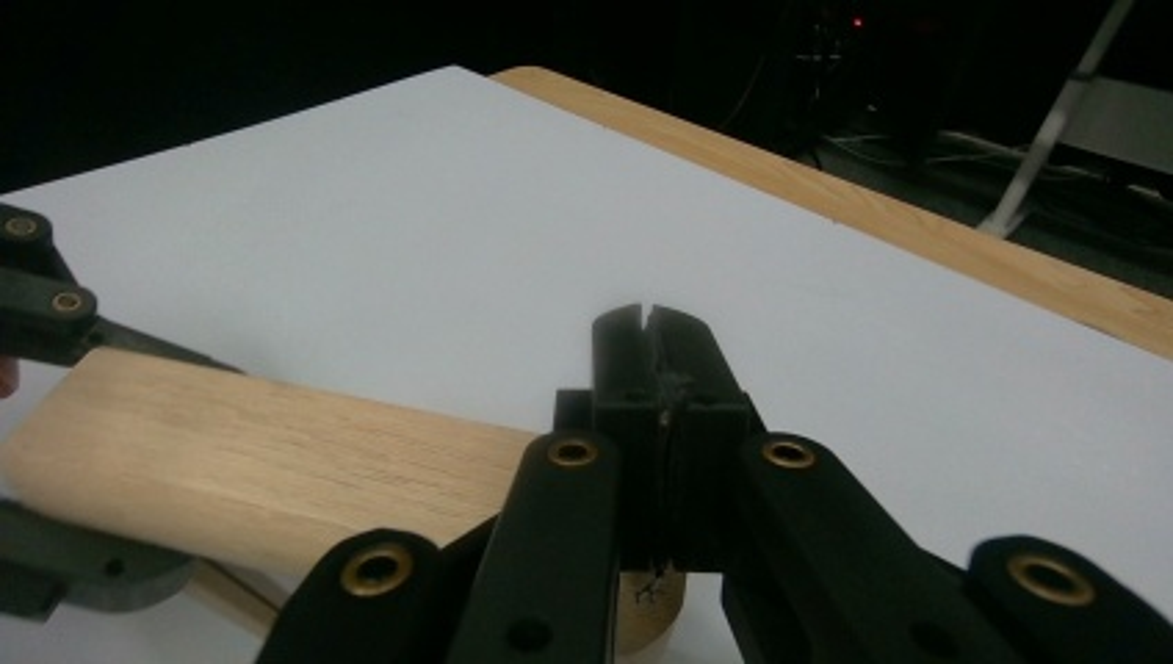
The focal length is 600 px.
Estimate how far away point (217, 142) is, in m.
0.45
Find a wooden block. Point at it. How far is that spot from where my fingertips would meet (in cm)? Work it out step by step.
Where the fingertips would meet: pixel (632, 377), depth ≈ 11.2 cm
Wooden block: pixel (261, 463), depth ≈ 10.9 cm
Forward = object depth − fingertip depth = 10.9 − 11.2 = -0.3 cm
Right of the fingertips ≈ -6.8 cm
Down from the fingertips ≈ 1.5 cm
Distance = √(forward² + right² + down²) = √((-0.3)² + (-6.8)² + 1.5²) = 7.0 cm
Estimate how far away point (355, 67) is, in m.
1.00
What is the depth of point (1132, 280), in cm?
130.1
